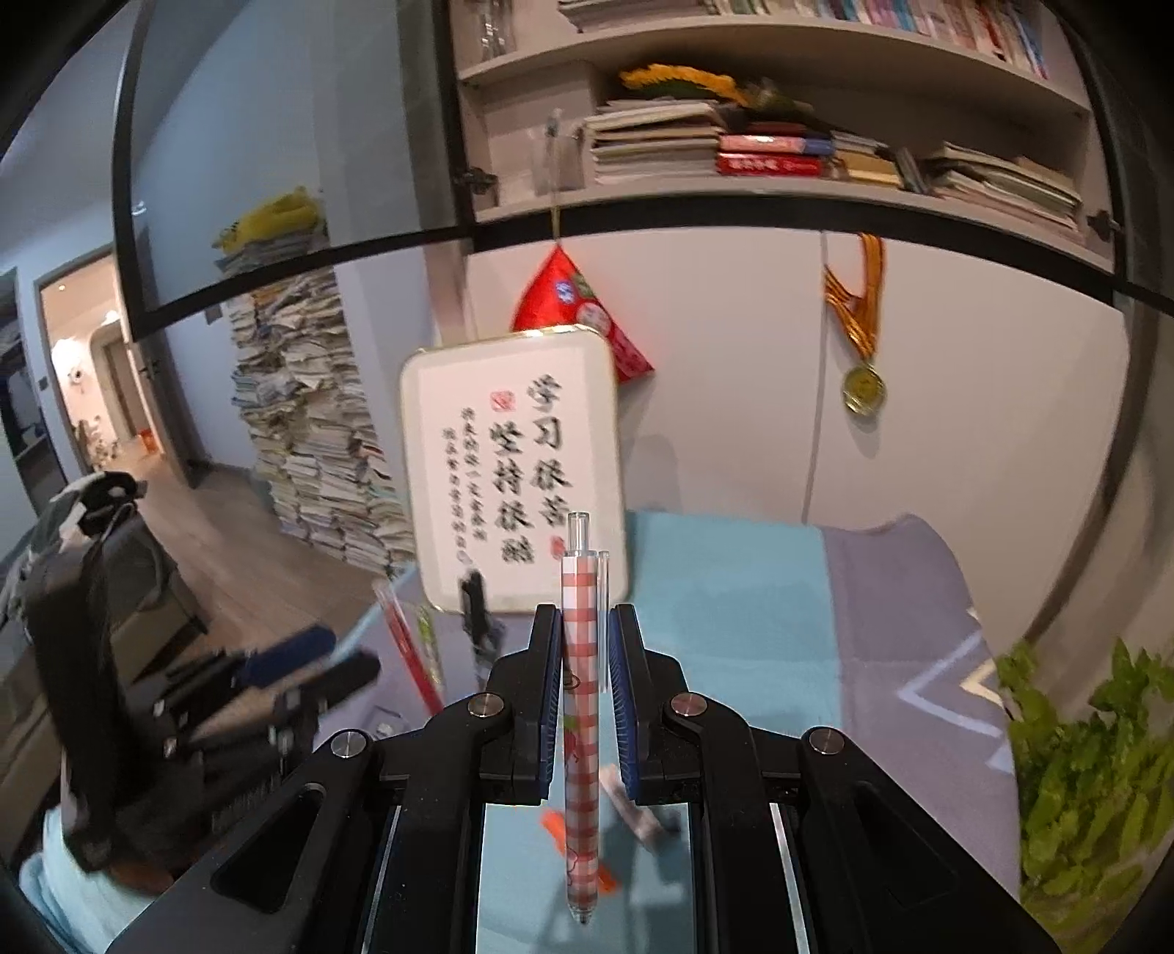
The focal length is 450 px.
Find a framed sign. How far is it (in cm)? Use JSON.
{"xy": [511, 445], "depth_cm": 37.7}
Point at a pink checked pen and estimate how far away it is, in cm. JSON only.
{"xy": [580, 564], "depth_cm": 12.4}
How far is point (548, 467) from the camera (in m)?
0.377
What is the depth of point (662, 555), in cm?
44.4
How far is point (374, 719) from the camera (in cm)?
30.6
